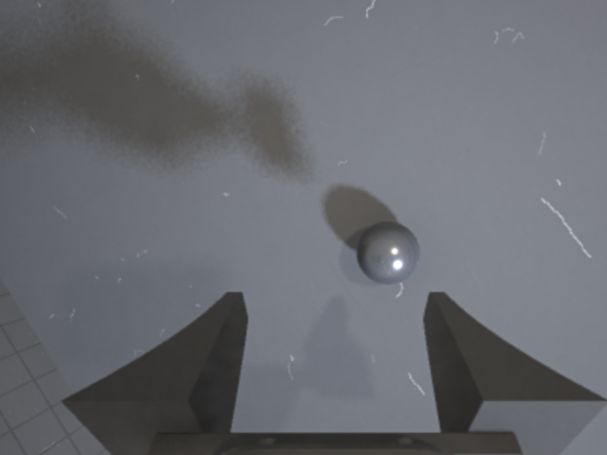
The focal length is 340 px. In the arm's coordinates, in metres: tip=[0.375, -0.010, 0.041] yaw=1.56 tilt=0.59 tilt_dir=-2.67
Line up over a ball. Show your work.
Ball: at (387, 253)
Going straight down, the gripper lands at: (370, 264)
Offset right in the image ≈ 0.011 m
Offset up in the image ≈ 0.007 m
Image right, in the arm's axes = (cos(yaw), sin(yaw)) = (cos(1.56), sin(1.56)) = (0.011, 1.000)
Image up, in the arm's axes = (-sin(yaw), cos(yaw)) = (-1.000, 0.011)
Move = offset right × image right + offset up × image up = 0.011 × (0.011, 1.000) + 0.007 × (-1.000, 0.011) = (-0.007, 0.011) m
Goal = tip + move = (0.375, -0.010) + (-0.007, 0.011) = (0.368, 0.001) m
Length of the move = √((-0.007)² + 0.011²) = 0.013 m
Lined up before moving (within 0.02 m)? 0.013 < 0.02, so yes
